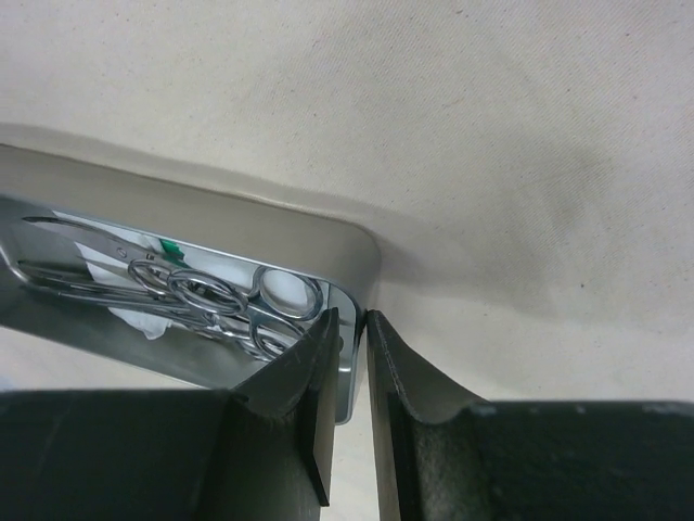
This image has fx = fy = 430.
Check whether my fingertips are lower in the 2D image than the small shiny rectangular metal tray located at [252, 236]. Yes.
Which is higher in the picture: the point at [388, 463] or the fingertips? The fingertips are higher in the picture.
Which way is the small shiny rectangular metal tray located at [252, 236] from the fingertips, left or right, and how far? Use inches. Probably 1.3 in left.
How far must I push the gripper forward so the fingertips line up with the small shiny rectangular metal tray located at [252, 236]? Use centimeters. Close to 1.7 cm.
